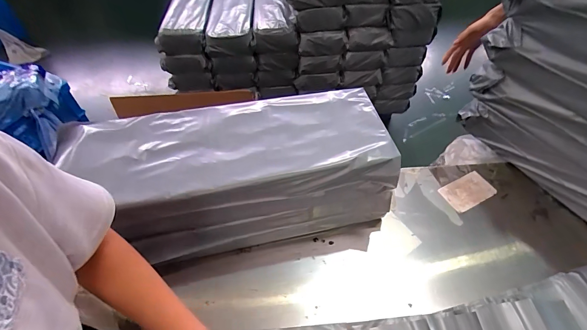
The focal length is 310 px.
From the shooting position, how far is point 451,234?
70.6cm

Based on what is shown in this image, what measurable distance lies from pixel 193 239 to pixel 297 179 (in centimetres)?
23.6

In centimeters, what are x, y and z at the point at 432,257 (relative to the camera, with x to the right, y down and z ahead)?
(30.0, 19.8, 67.5)

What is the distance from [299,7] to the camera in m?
1.376

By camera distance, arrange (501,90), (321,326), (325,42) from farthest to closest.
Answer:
(325,42), (501,90), (321,326)

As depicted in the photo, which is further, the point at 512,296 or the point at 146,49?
the point at 146,49

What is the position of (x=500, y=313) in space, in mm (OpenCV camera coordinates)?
(375, 269, 568)

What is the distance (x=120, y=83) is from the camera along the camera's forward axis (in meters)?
2.305

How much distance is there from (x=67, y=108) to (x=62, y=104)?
2.6cm

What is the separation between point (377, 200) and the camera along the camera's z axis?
0.656 metres

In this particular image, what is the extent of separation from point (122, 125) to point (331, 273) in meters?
0.506

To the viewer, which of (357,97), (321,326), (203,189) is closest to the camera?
(203,189)

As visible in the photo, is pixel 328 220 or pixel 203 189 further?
pixel 328 220

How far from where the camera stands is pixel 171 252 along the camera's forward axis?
23.76 inches

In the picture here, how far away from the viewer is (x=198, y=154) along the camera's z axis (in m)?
0.562

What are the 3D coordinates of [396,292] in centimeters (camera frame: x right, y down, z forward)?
(20.7, 25.6, 63.1)

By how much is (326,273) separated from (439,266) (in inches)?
9.34

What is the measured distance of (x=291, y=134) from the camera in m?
0.590

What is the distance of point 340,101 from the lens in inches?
25.59

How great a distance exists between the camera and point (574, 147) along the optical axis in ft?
2.252

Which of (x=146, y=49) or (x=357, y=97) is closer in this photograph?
(x=357, y=97)

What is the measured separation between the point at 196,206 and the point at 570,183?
823 millimetres

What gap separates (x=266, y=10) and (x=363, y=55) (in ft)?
1.748
